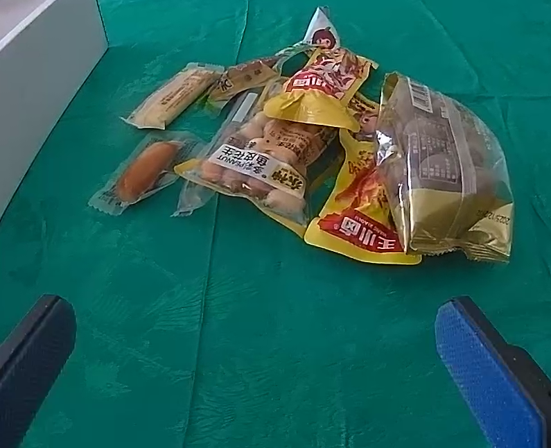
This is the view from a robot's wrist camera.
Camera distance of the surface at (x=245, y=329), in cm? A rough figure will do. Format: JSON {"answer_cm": 21}
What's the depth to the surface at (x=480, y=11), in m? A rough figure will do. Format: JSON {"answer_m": 0.47}
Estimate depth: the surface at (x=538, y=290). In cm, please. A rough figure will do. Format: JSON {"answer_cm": 21}
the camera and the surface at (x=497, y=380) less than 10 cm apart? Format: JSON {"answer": true}
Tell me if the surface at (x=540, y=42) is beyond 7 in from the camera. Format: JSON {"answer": true}
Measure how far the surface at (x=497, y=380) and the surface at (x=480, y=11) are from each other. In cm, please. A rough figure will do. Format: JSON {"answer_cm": 54}
